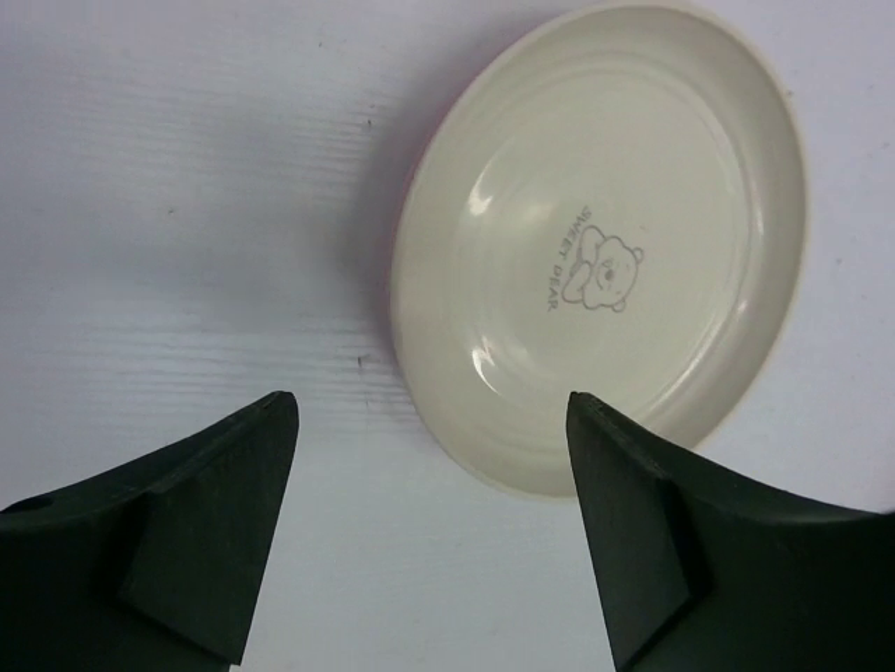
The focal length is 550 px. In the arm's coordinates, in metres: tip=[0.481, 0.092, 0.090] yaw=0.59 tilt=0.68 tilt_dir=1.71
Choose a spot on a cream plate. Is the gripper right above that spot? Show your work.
Cream plate: at (602, 231)
Going straight down, the gripper lands at: (370, 330)
Error right in the image ≈ 0.106 m
Error up in the image ≈ 0.036 m
Image right, in the arm's axes = (cos(yaw), sin(yaw)) = (cos(0.59), sin(0.59)) = (0.831, 0.556)
Image up, in the arm's axes = (-sin(yaw), cos(yaw)) = (-0.556, 0.831)
Move = error right × image right + error up × image up = 0.106 × (0.831, 0.556) + 0.036 × (-0.556, 0.831) = (0.068, 0.089) m
Goal = tip + move = (0.481, 0.092) + (0.068, 0.089) = (0.549, 0.181) m
Length of the move = √(0.068² + 0.089²) = 0.112 m
Lined up (within 0.02 m)? 0.112 ≥ 0.02, so no
